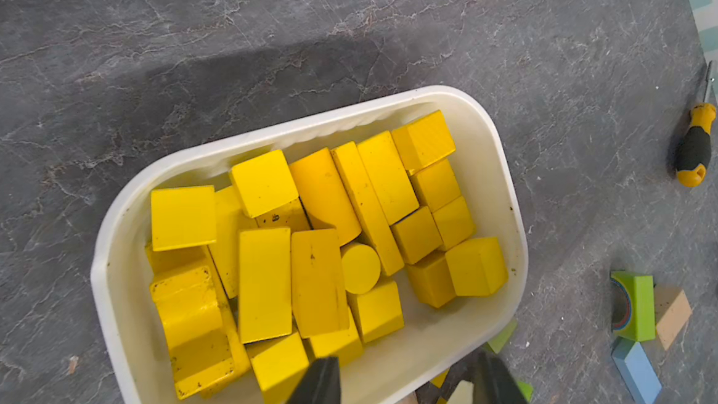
camera depth of the yellow rectangular block seen at column 264, row 245: 251 millimeters.
the yellow rectangular block seen at column 264, row 245 est. width: 29 millimeters.
the screwdriver depth value: 479 millimeters.
